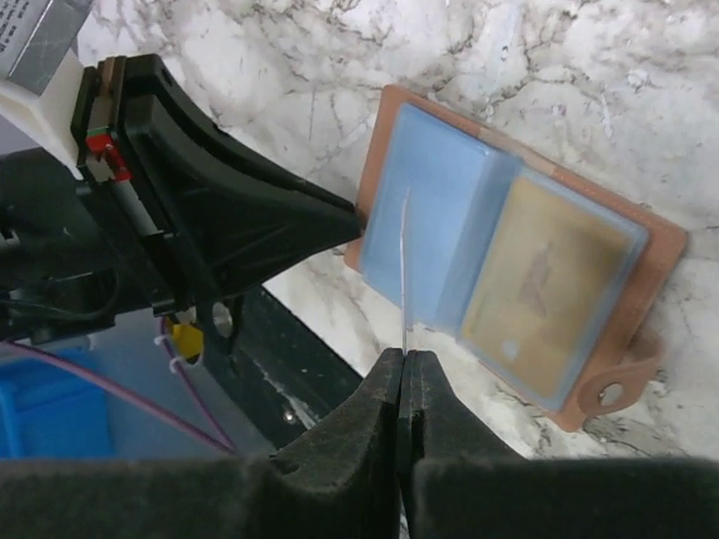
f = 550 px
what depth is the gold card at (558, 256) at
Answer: ~22.6 centimeters
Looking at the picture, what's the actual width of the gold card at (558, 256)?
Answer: ~6.0 centimeters
